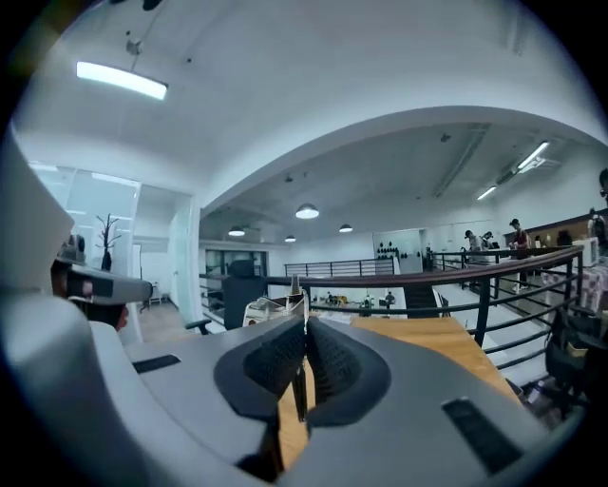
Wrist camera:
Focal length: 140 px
Where along the depth axis is the spot at pixel (178, 190), counting from the camera? Answer in a sentence.
Relative to the camera, the spot at pixel (178, 190) sits at a depth of 2.37 metres.
Out of the spot at pixel (247, 267) and the spot at pixel (208, 205), which one is the farther away? Answer in a sentence.
Comparing the spot at pixel (247, 267) with the spot at pixel (208, 205), the object at greater depth is the spot at pixel (208, 205).
Is the spot at pixel (268, 142) at a shallower depth than the spot at pixel (180, 190)? True or false?
true
How far does the spot at pixel (294, 110) lie from the point of view of this shot? Answer in a sentence.
Measured from the camera, the spot at pixel (294, 110) is 1.64 metres away.
What's the z-distance of the spot at pixel (238, 299) from the camera? Answer in a sentence.
The camera is separated from the spot at pixel (238, 299) by 1.29 metres.
